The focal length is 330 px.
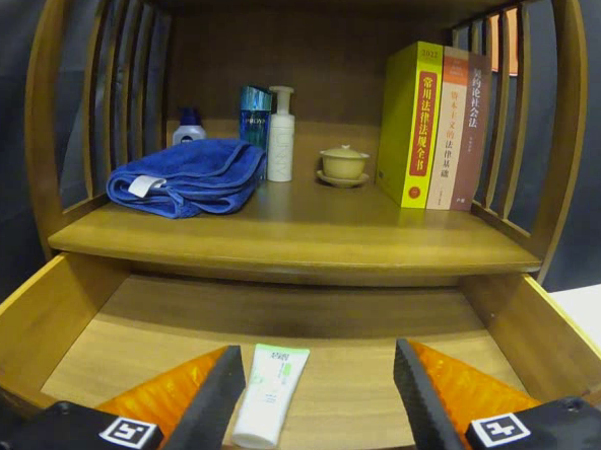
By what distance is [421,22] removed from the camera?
49.4cm

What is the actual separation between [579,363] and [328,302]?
1.011 feet

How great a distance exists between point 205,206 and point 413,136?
0.960 ft

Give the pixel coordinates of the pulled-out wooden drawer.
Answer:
(40, 316)

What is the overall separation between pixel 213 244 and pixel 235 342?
0.417ft

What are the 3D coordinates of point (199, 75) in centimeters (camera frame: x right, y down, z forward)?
(-20.3, -33.4, 57.1)

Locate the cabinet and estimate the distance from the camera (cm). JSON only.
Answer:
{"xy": [314, 229], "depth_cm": 35.8}

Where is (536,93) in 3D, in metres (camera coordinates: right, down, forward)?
(0.578, -0.374, 0.608)

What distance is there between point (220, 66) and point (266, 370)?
1.952 feet

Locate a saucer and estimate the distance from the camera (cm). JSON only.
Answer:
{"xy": [342, 182], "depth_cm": 53.2}

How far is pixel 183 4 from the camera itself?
43.2cm

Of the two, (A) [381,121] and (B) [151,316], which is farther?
(A) [381,121]

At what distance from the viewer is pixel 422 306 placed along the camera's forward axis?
0.405 meters

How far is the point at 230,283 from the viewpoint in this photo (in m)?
0.450

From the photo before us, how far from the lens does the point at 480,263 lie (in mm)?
288

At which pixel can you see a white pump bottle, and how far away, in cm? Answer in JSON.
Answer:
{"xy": [280, 136], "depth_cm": 54.2}

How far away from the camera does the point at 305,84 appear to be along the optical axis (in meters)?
0.578

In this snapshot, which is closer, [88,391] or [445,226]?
[88,391]

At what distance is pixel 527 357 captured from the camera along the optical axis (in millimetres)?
254

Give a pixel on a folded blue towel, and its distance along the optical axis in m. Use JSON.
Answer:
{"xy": [189, 177], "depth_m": 0.382}

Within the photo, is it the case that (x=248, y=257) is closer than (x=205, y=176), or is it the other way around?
(x=248, y=257)

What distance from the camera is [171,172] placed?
0.388 m
